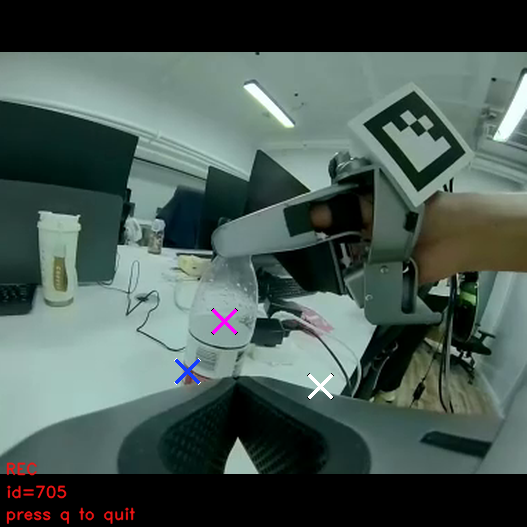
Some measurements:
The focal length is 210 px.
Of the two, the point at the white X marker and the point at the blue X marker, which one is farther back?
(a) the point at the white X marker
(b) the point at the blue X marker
(a)
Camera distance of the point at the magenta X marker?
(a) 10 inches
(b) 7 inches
(b)
